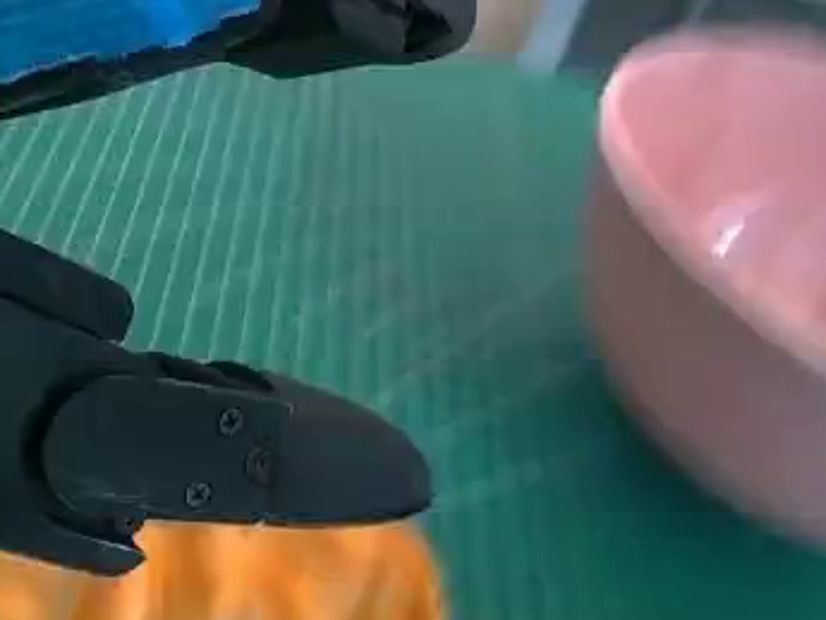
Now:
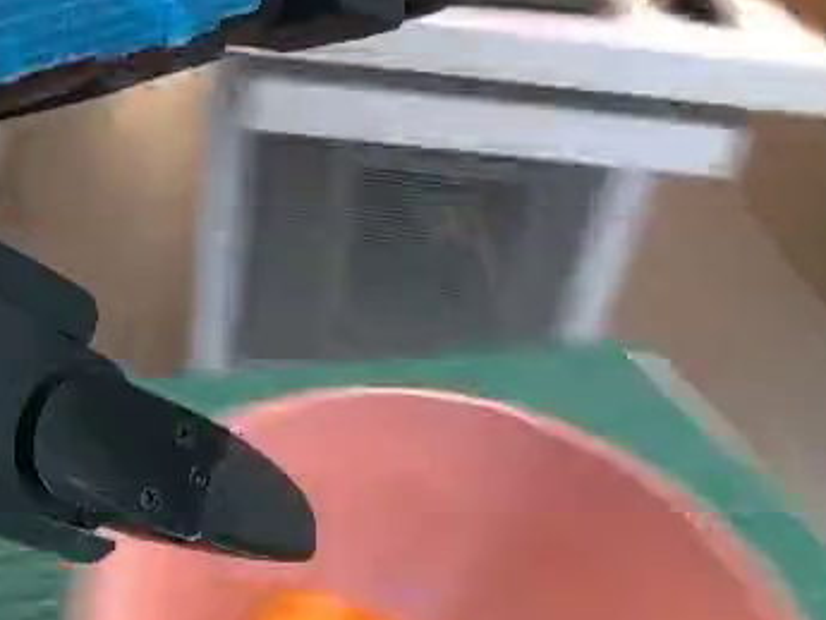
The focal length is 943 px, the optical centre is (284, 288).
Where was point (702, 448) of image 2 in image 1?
out of view
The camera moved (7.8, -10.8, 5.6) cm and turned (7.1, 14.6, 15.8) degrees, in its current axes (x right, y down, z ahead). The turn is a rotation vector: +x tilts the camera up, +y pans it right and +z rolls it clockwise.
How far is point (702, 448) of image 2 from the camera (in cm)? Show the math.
Same point in image 1: out of view, so can't triangulate
Depth ≈ 47.5 cm
